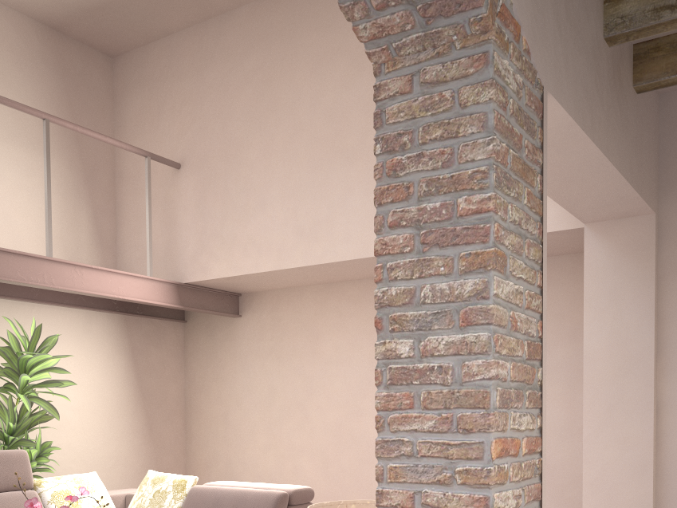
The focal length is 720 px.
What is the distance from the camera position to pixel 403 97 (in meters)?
2.35

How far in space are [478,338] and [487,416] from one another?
0.74 ft

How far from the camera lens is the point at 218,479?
6.49m

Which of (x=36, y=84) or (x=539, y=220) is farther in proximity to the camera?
(x=36, y=84)

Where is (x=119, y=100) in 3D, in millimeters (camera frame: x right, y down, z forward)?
(-1891, -1265, 6888)

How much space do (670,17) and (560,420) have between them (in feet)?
8.72

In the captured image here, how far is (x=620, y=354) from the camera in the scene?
3962 millimetres

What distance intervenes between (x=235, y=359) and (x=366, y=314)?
1441 millimetres

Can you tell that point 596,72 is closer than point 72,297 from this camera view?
Yes

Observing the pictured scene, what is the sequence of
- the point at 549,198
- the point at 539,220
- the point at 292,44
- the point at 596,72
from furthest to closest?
the point at 292,44, the point at 549,198, the point at 596,72, the point at 539,220

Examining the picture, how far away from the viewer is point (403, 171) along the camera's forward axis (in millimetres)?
2302

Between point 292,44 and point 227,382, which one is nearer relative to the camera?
point 292,44

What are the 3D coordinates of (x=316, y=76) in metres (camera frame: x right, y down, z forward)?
(-0.15, -1.21, 5.65)

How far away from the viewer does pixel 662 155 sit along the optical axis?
4142mm

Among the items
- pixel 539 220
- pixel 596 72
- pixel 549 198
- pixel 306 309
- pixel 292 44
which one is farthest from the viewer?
pixel 306 309

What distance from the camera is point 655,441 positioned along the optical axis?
380 cm

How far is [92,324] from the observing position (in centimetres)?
619

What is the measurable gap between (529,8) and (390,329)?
3.55ft

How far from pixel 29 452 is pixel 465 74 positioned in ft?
13.2

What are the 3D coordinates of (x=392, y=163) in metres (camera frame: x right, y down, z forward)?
(0.17, -0.26, 2.33)

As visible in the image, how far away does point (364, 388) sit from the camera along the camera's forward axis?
5.76 meters

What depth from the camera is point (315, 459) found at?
5909 millimetres

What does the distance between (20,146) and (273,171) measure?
2.00m
